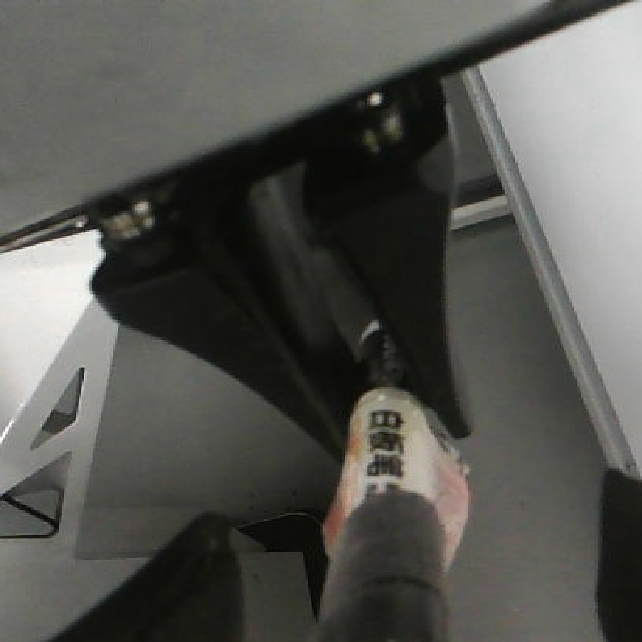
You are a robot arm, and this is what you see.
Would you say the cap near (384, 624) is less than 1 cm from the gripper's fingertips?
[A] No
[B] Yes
A
